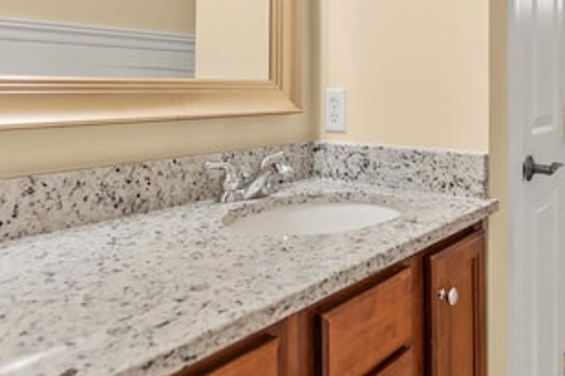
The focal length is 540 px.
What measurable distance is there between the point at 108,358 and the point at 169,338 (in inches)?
2.2

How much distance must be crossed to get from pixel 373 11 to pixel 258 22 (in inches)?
11.4

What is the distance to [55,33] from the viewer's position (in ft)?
3.38

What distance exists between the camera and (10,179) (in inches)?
38.3

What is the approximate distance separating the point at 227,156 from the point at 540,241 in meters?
0.87

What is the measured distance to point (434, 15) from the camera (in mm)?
1194

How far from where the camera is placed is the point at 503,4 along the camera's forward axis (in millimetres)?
1146

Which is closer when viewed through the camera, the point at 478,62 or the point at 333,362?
the point at 333,362

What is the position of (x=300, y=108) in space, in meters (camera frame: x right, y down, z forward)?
(0.05, -0.21, 1.42)

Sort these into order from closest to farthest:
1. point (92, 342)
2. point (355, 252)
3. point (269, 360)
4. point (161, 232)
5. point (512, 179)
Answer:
1. point (92, 342)
2. point (269, 360)
3. point (355, 252)
4. point (161, 232)
5. point (512, 179)

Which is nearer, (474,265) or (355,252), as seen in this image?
(355,252)

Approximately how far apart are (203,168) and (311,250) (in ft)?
1.56

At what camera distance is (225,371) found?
2.11 feet

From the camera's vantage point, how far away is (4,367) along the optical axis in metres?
0.54

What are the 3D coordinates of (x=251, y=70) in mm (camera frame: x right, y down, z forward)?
(-70, -291, 1340)

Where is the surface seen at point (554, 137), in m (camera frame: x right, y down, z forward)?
(0.80, -0.14, 1.48)

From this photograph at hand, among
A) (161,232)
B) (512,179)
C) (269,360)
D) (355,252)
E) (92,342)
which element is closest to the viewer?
(92,342)

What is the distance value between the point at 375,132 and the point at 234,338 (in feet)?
2.74

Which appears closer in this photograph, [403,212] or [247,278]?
[247,278]

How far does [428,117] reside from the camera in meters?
1.25

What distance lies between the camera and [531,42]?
4.25 ft

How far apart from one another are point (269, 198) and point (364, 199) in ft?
0.69

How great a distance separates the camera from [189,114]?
1209mm
